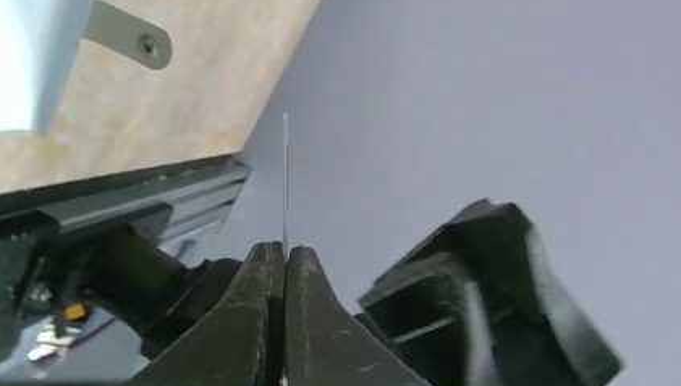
range to the surface at [345, 176]: 0.792 m
range to the surface at [550, 348]: 0.319 m
range to the surface at [73, 0]: 0.263 m
range to the surface at [114, 281]: 0.507 m
